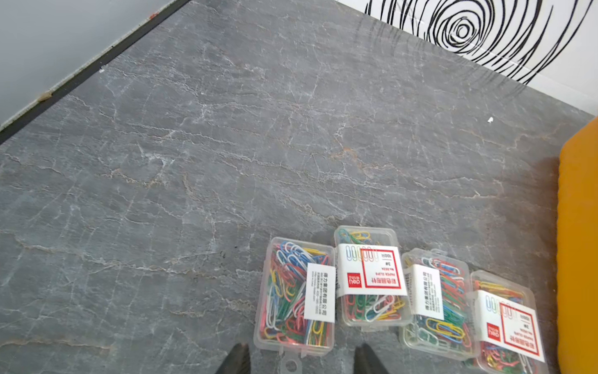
- Is it the case that the counter at x=167, y=161 is closer to the camera than the point at x=245, y=34? Reply YES or NO.
- YES
- Let me check the distance from the counter at x=167, y=161 to the point at x=245, y=34.
- ~20.8 cm
- Which has more distance from the camera: the point at x=246, y=135 or the point at x=128, y=214?
- The point at x=246, y=135
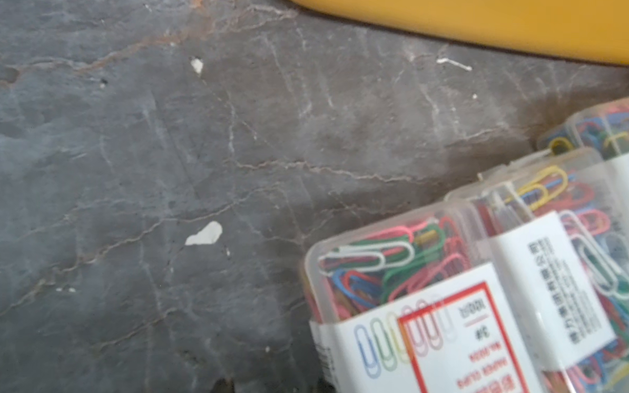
- Is it the case that the point at x=311, y=112 is closer to the camera than the point at x=452, y=253? Reply YES or NO.
- NO
- Let me check the distance from the point at x=311, y=112 to the labelled case at x=426, y=352.
- ~7.8 cm
- Which has more distance from the camera: the point at x=69, y=208 or the point at x=522, y=192?
- The point at x=522, y=192
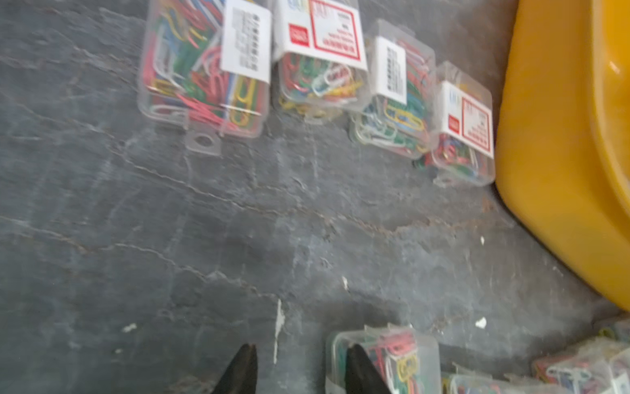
- Is it the case that the case at x=399, y=361 is closer to the camera than the point at x=493, y=51? Reply YES or NO.
- YES
- Let me check the distance from the case at x=399, y=361 to the point at x=32, y=123.
- ~17.7 cm
- Which has more distance from the camera: the point at x=32, y=123 or the box at x=319, y=46?
- The box at x=319, y=46
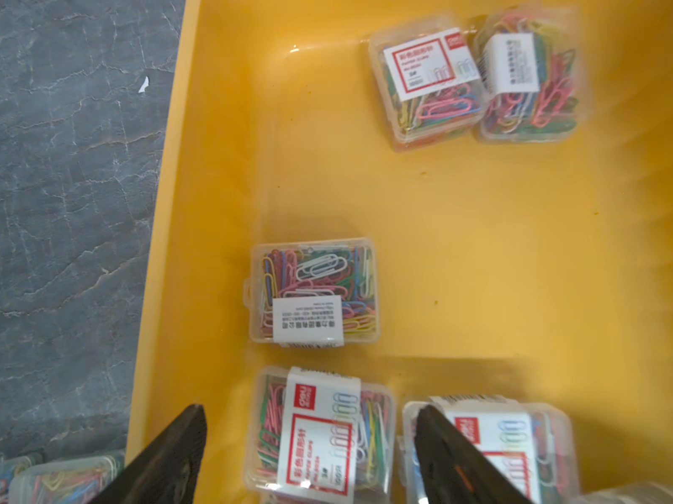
- Is it the case that the point at x=86, y=308 is closer to the camera than the point at x=559, y=416? Reply YES or NO.
- NO
- Let me check the distance from the lone case at x=314, y=292 to the label-up case at x=321, y=436.
- ~6.3 cm
- Which has more distance from the camera: the point at x=68, y=253 or the lone case at x=314, y=292?
- The point at x=68, y=253
